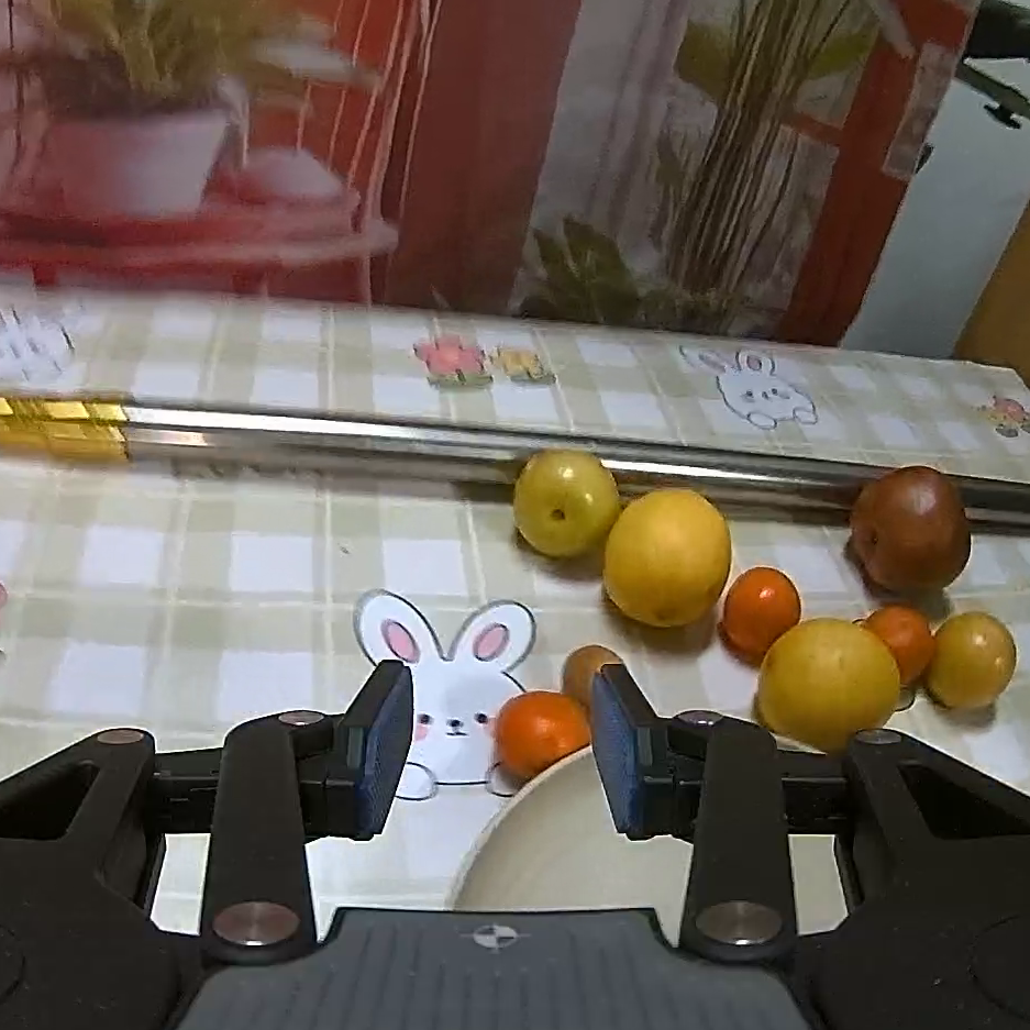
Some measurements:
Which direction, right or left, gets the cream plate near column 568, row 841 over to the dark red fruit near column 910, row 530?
right
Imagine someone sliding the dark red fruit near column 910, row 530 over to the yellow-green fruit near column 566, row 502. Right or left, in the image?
left
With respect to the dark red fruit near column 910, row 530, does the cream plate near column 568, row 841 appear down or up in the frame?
down
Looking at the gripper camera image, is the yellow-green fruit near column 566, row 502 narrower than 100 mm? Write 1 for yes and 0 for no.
1
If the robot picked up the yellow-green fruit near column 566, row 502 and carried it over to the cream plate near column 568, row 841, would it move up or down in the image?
down
